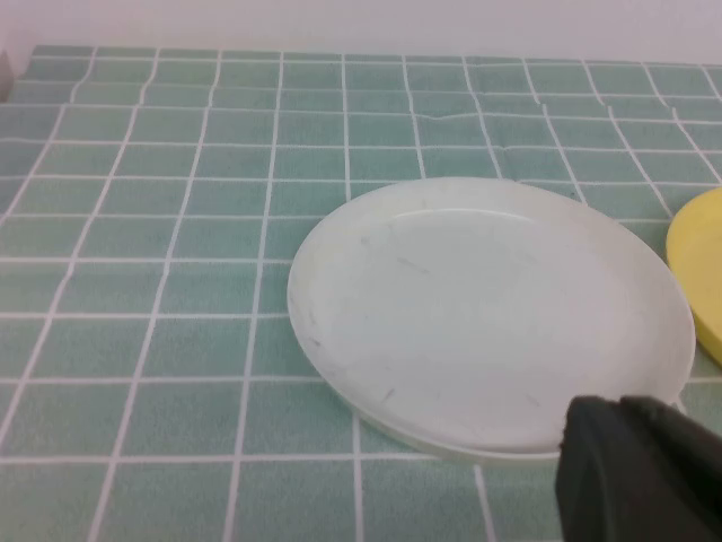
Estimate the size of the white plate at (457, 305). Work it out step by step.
Real span ≈ 19.3 cm
Edges: (291, 318), (692, 318)
Span in the image = 692 − 291 = 401 px
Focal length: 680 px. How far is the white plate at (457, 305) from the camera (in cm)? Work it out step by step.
Distance = focal length × real span / span in the image = 680 × 19.3 / 401 = 32.7 cm
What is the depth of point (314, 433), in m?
0.290
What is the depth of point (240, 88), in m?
0.527
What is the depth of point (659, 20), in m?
0.570
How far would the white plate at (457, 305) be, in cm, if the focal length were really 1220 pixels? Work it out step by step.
Distance = focal length × real span / span in the image = 1220 × 19.3 / 401 = 58.7 cm
